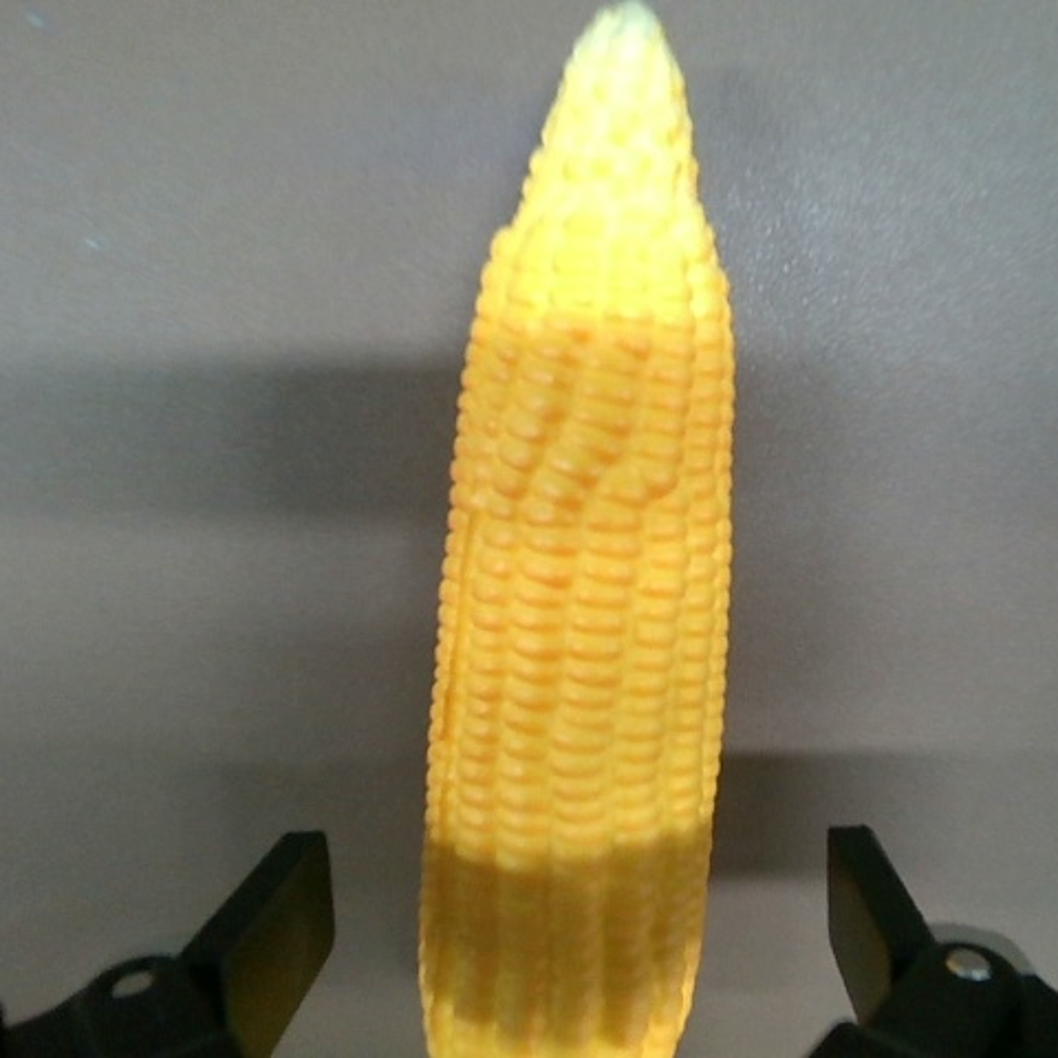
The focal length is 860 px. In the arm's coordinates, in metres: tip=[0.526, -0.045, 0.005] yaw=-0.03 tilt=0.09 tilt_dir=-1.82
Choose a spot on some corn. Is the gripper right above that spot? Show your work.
Corn: pixel (585, 574)
Going straight down, the gripper lands at: (581, 842)
Gap right in the picture ~ 0.004 m
Gap up in the picture ~ 0.061 m
Picture right, in the arm's axes = (cos(yaw), sin(yaw)) = (cos(-0.03), sin(-0.03)) = (1.000, -0.030)
Picture up, in the arm's axes = (-sin(yaw), cos(yaw)) = (0.030, 1.000)
Move = gap right * picture right + gap up * picture up = 0.004 * (1.000, -0.030) + 0.061 * (0.030, 1.000) = (0.006, 0.061) m
Target = tip + move = (0.526, -0.045) + (0.006, 0.061) = (0.532, 0.016) m
Length of the move = sqrt(0.006**2 + 0.061**2) = 0.061 m
Lined up (within 0.02 m)? 0.061 >= 0.02, so no
